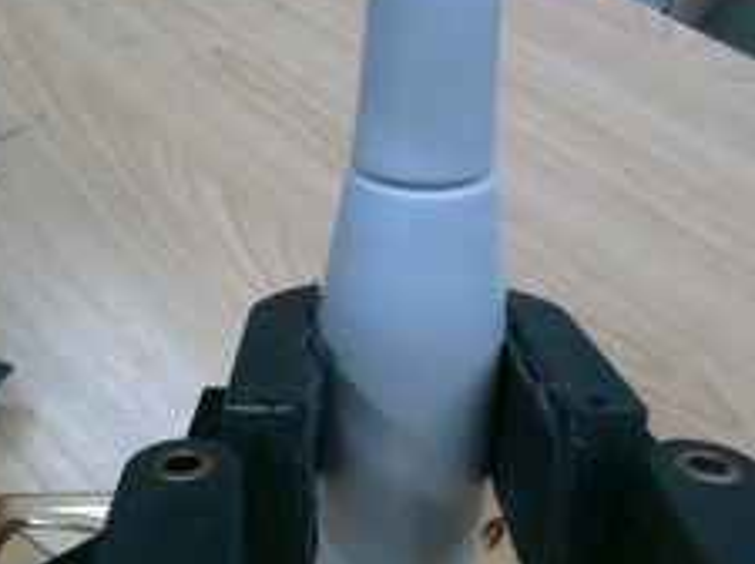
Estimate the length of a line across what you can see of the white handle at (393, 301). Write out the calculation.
Actual size ≈ 2.2 cm
Opposite edges: (320, 300), (504, 303)
Apparent size = √((504 − 320)² + (303 − 300)²) = 184 px
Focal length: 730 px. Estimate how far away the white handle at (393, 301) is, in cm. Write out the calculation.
Distance from the camera = focal length × actual size / apparent size = 730 × 2.2 / 184 = 8.7 cm
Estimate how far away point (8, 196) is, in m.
0.266
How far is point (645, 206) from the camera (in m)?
0.281
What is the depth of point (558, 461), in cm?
7.5
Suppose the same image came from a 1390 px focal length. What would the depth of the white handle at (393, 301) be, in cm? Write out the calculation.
Distance from the camera = focal length × actual size / apparent size = 1390 × 2.2 / 184 = 16.6 cm
